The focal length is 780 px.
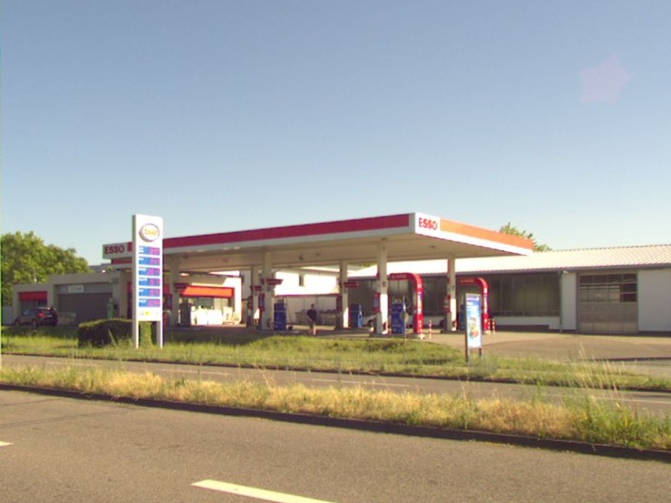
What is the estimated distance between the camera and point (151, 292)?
123 ft

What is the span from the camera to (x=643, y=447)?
816 cm

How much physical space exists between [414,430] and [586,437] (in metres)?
1.87

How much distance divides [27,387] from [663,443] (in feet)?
34.8

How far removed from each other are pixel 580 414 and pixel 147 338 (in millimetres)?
31768

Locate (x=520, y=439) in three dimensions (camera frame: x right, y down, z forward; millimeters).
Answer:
(1984, 2010, 8798)

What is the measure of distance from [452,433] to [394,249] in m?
38.5

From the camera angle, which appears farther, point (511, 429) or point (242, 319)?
point (242, 319)

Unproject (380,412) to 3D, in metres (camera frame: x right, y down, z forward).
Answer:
(0.55, 1.98, 9.98)

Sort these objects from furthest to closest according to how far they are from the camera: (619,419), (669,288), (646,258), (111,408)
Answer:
(646,258)
(669,288)
(111,408)
(619,419)

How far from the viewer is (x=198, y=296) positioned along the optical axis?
67173 millimetres

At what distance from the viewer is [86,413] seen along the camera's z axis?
36.2 ft

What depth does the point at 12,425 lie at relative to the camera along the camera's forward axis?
31.7 feet

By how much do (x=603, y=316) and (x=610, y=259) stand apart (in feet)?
17.5

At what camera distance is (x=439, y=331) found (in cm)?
6186

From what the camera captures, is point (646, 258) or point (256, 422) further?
point (646, 258)

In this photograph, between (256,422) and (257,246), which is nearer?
(256,422)

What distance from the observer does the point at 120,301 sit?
194ft

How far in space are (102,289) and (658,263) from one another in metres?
40.3

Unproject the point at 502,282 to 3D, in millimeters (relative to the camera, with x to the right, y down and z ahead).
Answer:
(12258, 2313, 60670)

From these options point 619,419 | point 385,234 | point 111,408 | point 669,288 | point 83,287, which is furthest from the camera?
point 83,287

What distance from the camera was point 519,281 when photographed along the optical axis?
6000 cm

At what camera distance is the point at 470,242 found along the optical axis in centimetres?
4347
